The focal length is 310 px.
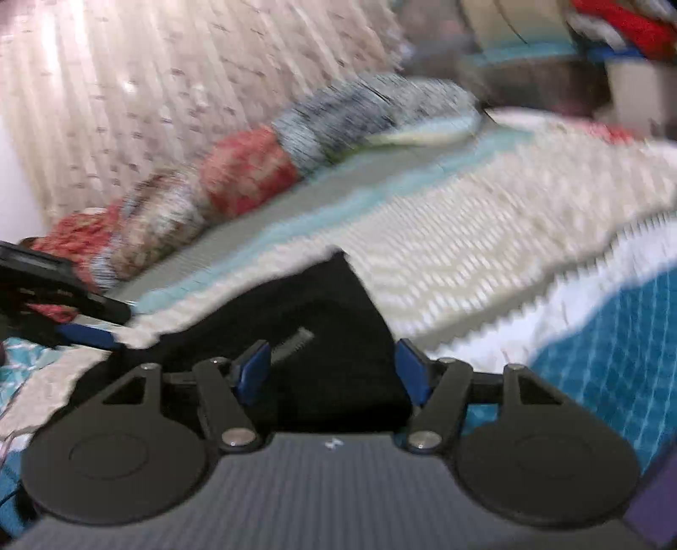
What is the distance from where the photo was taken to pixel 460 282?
0.218 metres

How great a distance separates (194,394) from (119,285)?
34.58 inches

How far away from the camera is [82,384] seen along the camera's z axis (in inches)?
12.17

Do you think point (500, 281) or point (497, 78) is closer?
point (500, 281)

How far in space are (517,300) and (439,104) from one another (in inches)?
24.51

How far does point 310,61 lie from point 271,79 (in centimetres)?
18.7

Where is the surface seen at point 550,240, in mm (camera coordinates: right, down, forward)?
(174, -25, 204)

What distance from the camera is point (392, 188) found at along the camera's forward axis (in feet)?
1.521

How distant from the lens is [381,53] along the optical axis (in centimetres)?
113.4

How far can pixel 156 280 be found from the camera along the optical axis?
62.9 cm

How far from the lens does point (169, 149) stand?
1.236 meters

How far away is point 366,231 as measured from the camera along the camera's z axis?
0.373 meters

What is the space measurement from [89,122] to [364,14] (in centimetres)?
140.1

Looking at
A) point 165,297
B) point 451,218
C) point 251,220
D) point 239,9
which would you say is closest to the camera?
point 451,218

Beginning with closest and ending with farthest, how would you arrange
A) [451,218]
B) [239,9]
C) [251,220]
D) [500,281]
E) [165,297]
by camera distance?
1. [500,281]
2. [451,218]
3. [165,297]
4. [251,220]
5. [239,9]

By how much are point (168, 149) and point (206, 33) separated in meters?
0.572

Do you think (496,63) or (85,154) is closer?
(496,63)

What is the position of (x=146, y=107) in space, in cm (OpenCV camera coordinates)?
(-84.8, -75.8, 112.7)

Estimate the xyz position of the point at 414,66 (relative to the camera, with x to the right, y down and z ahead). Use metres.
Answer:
(0.364, -0.891, 1.120)

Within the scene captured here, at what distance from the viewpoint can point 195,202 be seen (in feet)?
2.353

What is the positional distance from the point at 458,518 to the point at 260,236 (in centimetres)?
53.0

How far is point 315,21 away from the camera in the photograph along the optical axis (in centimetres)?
104.2

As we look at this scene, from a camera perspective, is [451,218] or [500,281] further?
[451,218]
